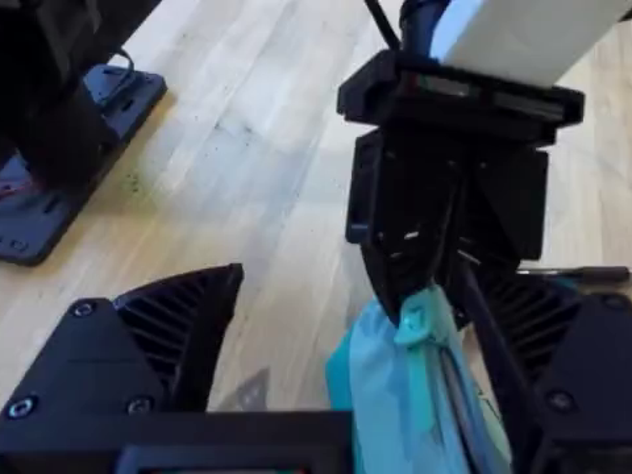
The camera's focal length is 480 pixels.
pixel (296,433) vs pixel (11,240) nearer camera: pixel (296,433)
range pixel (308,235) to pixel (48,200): 19 cm
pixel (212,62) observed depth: 47 cm
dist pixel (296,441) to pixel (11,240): 33 cm
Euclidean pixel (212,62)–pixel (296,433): 44 cm
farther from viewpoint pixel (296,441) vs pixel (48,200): pixel (48,200)
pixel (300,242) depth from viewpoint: 35 cm
